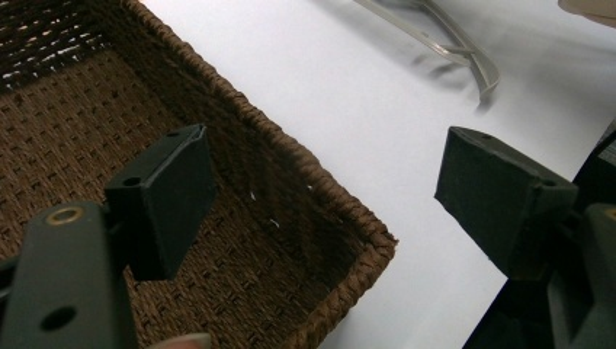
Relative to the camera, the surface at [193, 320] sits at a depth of 20 cm.
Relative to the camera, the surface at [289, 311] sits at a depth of 21 cm.
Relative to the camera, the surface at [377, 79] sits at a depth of 34 cm.
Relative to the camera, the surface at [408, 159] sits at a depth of 28 cm.
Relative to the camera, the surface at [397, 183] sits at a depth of 26 cm.
